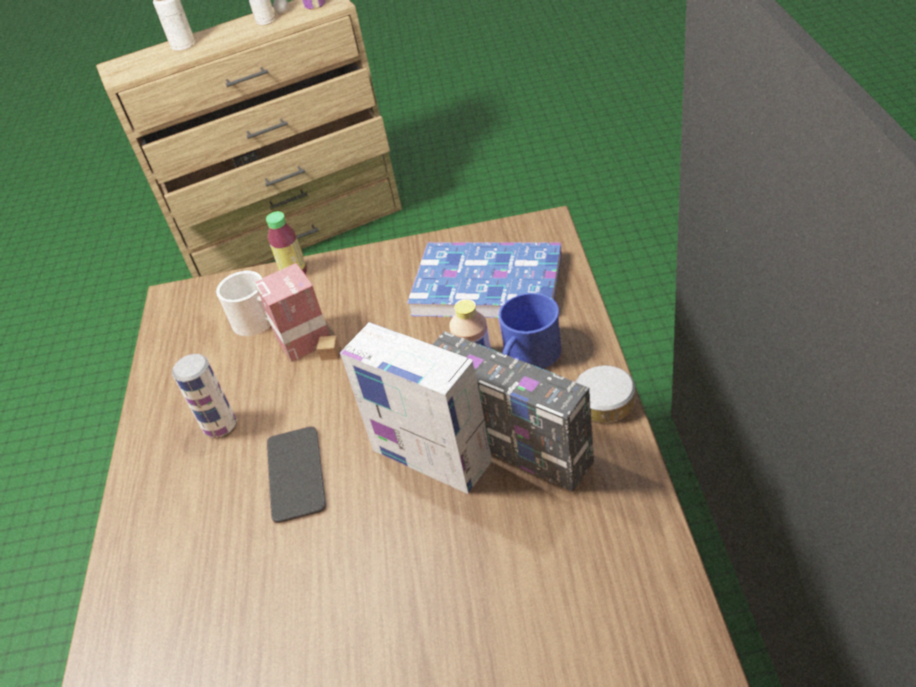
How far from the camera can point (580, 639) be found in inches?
39.37

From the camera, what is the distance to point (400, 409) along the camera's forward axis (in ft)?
3.672

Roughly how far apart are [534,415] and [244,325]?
0.601 meters

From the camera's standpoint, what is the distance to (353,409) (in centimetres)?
131.4

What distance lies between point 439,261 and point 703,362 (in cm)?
57.7

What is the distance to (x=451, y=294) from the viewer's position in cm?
142.8

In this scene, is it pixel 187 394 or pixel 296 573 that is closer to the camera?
pixel 296 573

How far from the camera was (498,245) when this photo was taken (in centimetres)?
150.4

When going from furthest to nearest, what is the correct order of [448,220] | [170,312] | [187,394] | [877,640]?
1. [448,220]
2. [170,312]
3. [187,394]
4. [877,640]

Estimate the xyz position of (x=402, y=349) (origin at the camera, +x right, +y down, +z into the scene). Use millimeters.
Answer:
(-70, 7, 1097)

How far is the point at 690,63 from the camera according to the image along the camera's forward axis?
1.422 m

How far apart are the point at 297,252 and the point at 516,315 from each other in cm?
43.7

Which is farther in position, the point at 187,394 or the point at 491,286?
the point at 491,286

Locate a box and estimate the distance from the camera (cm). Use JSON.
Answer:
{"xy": [419, 405], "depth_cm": 108.4}

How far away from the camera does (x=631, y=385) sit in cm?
122.1

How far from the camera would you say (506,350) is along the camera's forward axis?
126.3cm

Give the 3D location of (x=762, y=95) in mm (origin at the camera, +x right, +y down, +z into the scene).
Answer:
(404, -329, 1146)

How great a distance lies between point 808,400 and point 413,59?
111.46 inches
